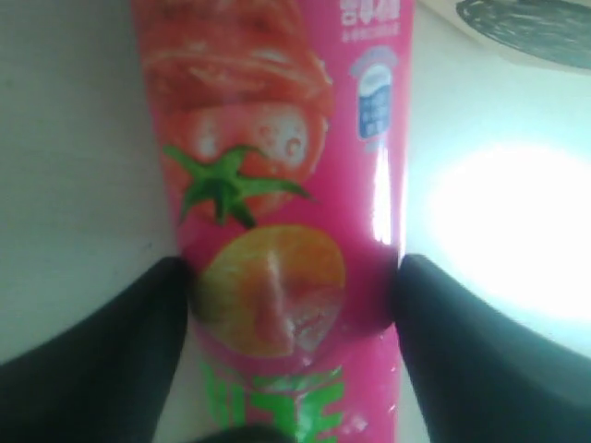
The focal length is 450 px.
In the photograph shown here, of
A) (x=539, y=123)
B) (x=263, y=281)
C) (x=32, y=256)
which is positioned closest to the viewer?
(x=263, y=281)

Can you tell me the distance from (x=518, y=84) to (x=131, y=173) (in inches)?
8.07

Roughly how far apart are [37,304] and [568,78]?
288mm

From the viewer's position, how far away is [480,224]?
0.26m

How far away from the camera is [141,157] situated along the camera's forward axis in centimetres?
14.3

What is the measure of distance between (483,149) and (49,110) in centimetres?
20.5

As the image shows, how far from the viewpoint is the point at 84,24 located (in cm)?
12.5

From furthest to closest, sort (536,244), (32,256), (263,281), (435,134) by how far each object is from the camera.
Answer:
1. (536,244)
2. (435,134)
3. (32,256)
4. (263,281)

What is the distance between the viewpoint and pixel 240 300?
110 millimetres

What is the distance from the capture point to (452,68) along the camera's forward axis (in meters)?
0.21

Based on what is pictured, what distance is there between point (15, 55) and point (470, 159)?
20.5 centimetres

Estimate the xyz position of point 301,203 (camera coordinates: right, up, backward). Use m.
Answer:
(0.002, -0.001, -0.105)

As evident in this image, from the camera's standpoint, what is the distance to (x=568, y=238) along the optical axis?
1.047 feet

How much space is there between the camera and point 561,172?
0.29 metres

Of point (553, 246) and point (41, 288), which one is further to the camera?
point (553, 246)

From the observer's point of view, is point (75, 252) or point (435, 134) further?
point (435, 134)

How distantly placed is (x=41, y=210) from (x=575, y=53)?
18.7cm

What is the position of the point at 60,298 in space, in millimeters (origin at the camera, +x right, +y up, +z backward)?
(-72, -30, -142)

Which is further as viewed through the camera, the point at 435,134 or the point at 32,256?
the point at 435,134

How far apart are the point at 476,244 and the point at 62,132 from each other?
0.719 feet

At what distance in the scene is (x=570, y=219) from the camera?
0.31 meters

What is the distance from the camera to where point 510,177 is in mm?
262

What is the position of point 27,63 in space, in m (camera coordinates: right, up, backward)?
(-0.070, 0.036, -0.121)
